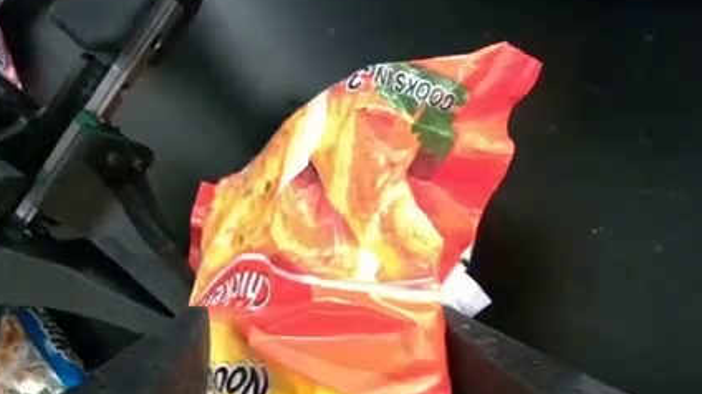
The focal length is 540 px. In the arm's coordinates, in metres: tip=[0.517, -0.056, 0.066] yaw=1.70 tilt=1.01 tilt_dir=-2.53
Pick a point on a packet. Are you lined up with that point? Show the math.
Packet: at (330, 280)
Spot straight below the gripper: (329, 334)
Offset right in the picture ≈ 0.006 m
Offset up in the picture ≈ 0.006 m
Picture right, in the arm's axes = (cos(yaw), sin(yaw)) = (cos(1.70), sin(1.70)) = (-0.129, 0.992)
Picture up, in the arm's axes = (-sin(yaw), cos(yaw)) = (-0.992, -0.129)
Move = offset right · picture right + offset up · picture up = 0.006 · (-0.129, 0.992) + 0.006 · (-0.992, -0.129) = (-0.007, 0.005) m
Target = tip + move = (0.517, -0.056) + (-0.007, 0.005) = (0.510, -0.051) m
Distance to move = √((-0.007)² + 0.005²) = 0.009 m
Lined up (within 0.02 m)? 0.009 < 0.02, so yes
